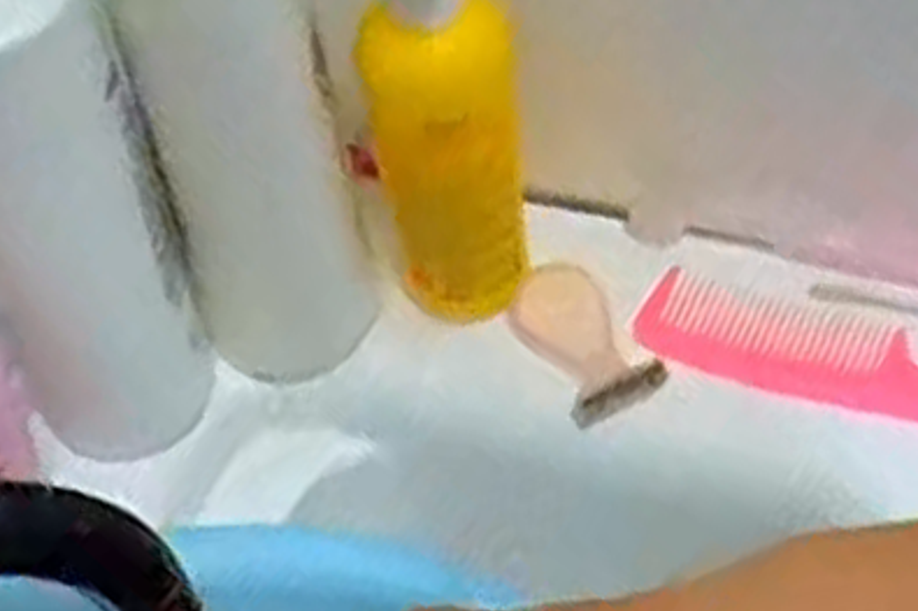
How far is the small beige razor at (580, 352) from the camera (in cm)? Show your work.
Edge pixels: (533, 268), (630, 408)
True size parallel to the image plane: about 7.2 cm
Size in pixels = sqrt((630 - 533)^2 + (408 - 268)^2) = 170 px
Focal length: about 1520 px
Distance from the camera = focal length * true size / size in pixels = 1520 * 7.2 / 170 = 64.4 cm
